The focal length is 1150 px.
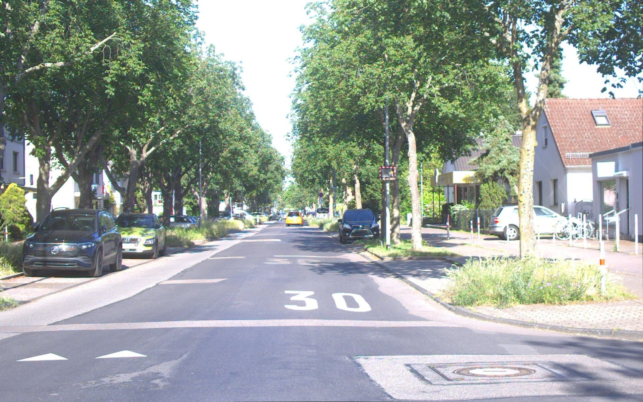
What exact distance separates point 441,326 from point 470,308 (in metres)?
2.66

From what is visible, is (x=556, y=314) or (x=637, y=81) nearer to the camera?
(x=556, y=314)

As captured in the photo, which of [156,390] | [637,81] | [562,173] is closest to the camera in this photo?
[156,390]

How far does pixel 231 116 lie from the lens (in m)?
54.3

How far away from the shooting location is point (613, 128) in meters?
53.1

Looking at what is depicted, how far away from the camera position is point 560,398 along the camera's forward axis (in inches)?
351

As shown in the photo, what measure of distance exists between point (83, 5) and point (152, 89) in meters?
3.20

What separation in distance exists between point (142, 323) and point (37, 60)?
16.7 meters

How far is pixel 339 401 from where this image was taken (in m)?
8.74

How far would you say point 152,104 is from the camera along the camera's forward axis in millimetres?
34407

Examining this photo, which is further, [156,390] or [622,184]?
[622,184]

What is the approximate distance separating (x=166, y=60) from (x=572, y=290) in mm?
21842

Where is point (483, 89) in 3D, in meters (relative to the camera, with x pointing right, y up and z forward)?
(5.15, 3.35, 35.99)

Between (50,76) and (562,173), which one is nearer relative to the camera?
(50,76)

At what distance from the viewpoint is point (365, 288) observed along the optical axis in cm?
2260

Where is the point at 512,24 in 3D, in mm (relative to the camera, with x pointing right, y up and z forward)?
(3265, 2898, 19407)

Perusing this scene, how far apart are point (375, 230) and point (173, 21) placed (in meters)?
20.5

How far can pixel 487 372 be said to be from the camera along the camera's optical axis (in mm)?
10295

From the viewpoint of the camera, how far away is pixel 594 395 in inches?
350

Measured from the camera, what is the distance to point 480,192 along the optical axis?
3041 inches

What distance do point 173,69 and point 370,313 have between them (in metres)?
20.8

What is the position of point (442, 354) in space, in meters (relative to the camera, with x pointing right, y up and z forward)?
(1.26, -1.60, 11.70)

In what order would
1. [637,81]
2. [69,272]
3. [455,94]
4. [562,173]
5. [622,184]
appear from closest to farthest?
[637,81]
[69,272]
[455,94]
[622,184]
[562,173]
